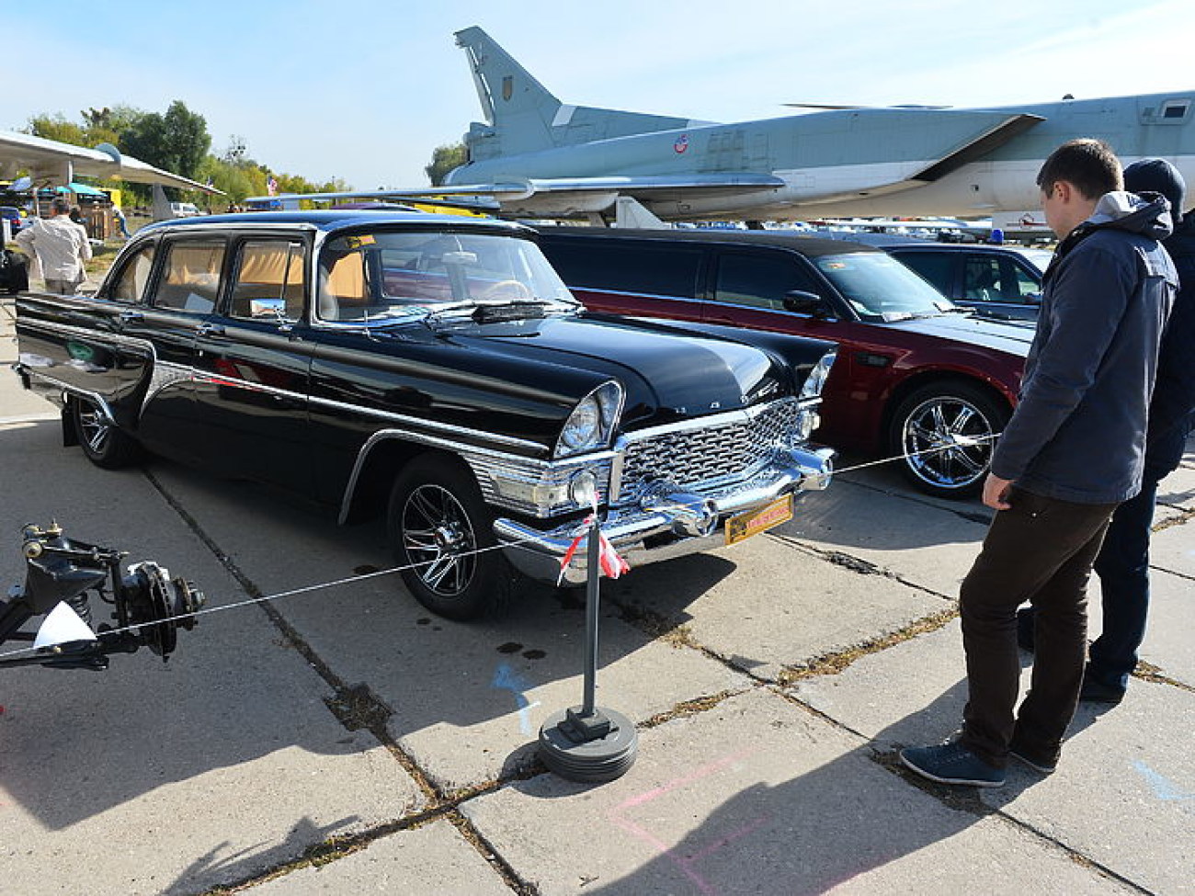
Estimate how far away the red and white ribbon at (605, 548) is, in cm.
309.6
